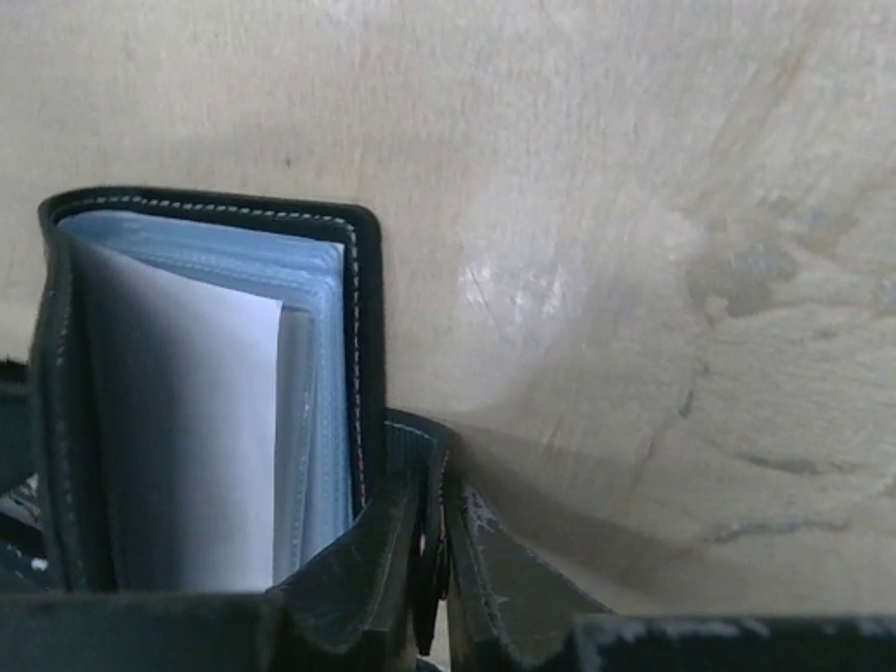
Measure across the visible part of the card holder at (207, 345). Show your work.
Physical size ≈ 6.2 cm
Edge pixels: (33, 390), (383, 390)
Size in the image = 383 - 33 = 350 px
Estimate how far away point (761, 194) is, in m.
0.109
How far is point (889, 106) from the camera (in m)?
0.098
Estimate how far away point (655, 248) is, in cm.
11.8
